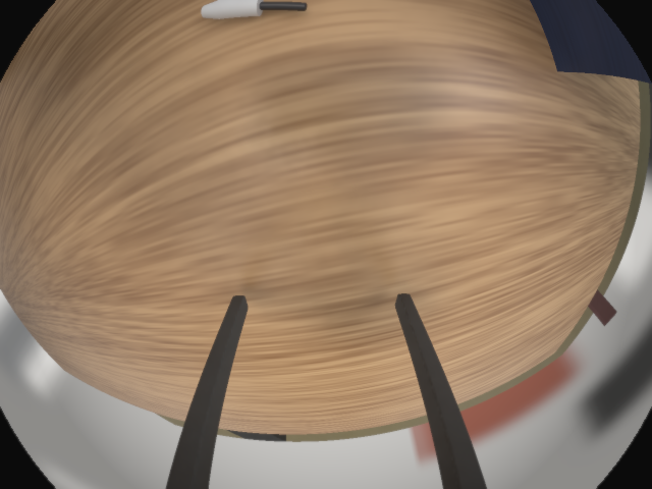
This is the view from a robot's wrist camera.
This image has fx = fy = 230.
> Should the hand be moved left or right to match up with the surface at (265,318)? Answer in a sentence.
To grasp the surface at (265,318), the jaws have to slide left.
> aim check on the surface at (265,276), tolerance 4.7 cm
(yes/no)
yes
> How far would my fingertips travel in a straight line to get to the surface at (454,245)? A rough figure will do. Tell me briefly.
The surface at (454,245) lies roughly 8 cm from the fingertips.
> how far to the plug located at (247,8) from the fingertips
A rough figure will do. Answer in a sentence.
The straight-line distance between the gripper tips and the plug located at (247,8) is 14 cm.
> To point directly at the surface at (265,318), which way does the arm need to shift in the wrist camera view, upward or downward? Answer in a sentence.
In my own camera frame, to point at the surface at (265,318) I have to go down.
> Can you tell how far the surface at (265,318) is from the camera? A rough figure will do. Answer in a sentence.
Seen from the camera, the surface at (265,318) lies at a depth of 13 cm.
